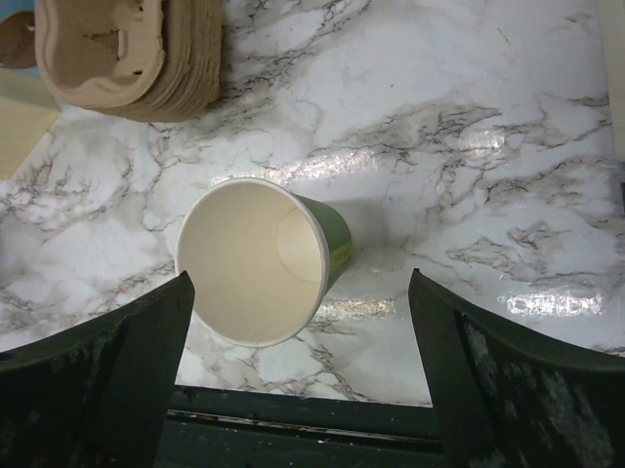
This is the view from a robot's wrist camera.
Which side would I find the paper cup on relative to my fingers, left or right? left
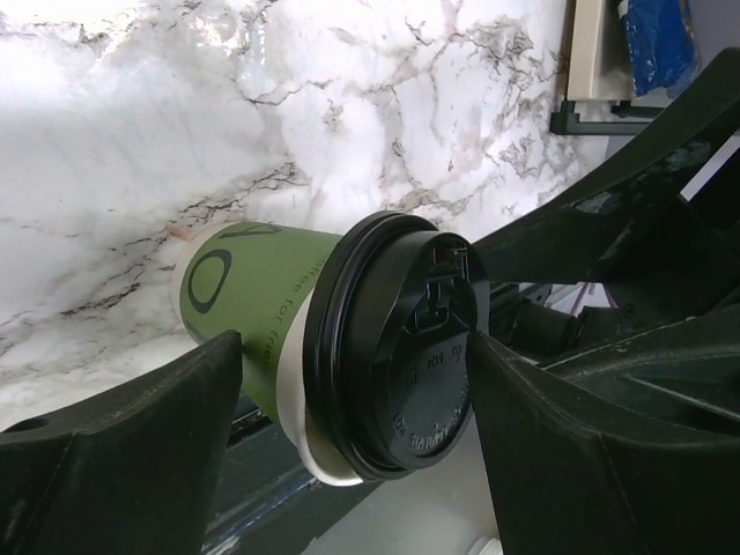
Which side would I find the lid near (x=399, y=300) on relative to my fingers, left or right? right
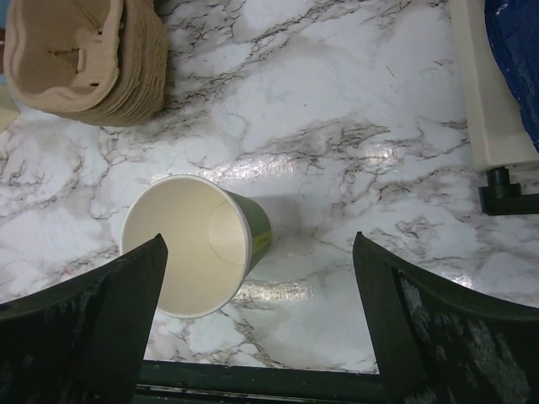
Which side would I find the paper cup on relative to my fingers, left or right? left
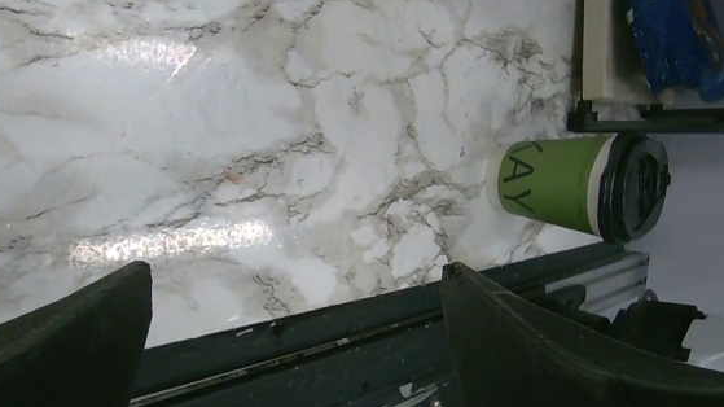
Which side would I find the black lid on relative to my fingers, left or right? right
